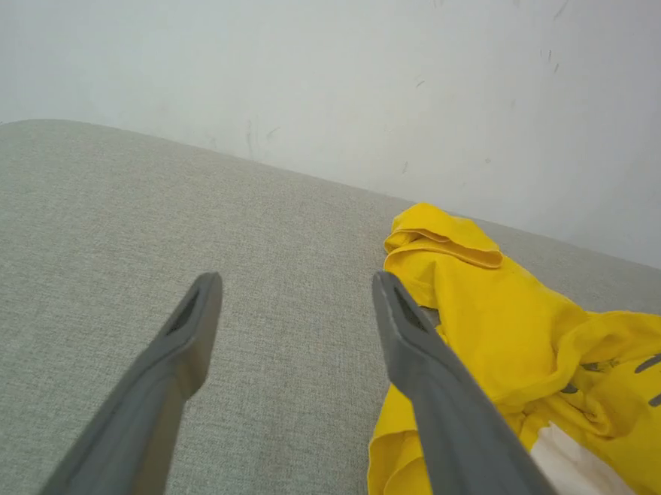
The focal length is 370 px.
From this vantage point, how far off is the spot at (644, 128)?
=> 22.3 in
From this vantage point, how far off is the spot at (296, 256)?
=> 11.6 in
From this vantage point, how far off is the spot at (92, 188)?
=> 12.1 in
